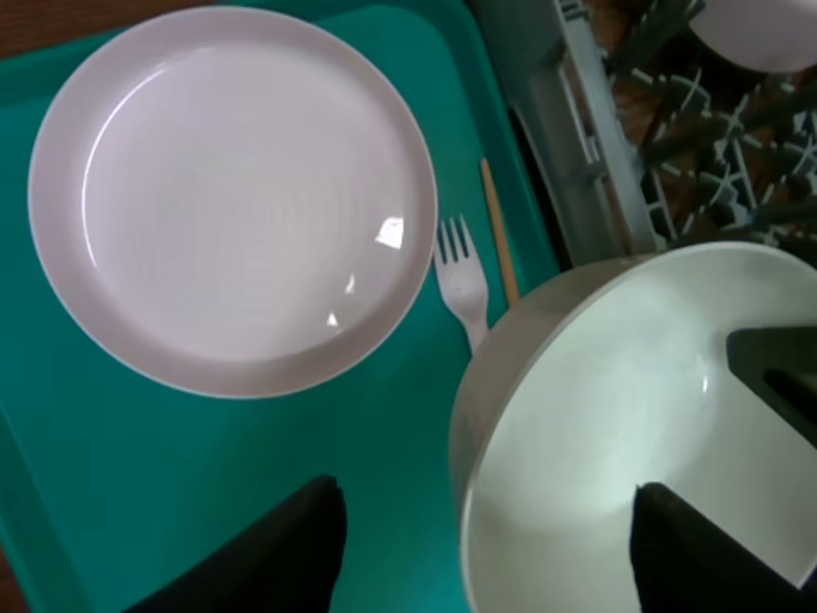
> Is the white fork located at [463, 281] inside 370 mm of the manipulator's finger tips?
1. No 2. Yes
2.
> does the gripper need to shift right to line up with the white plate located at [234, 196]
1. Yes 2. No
2.
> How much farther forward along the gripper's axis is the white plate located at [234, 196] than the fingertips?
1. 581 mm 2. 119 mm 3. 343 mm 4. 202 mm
4.
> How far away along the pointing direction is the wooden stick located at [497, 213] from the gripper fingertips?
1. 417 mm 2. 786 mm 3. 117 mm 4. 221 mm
4.
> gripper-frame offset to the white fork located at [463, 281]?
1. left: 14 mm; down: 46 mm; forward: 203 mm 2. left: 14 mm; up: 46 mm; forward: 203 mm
1.
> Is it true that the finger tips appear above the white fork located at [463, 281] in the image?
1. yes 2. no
2.
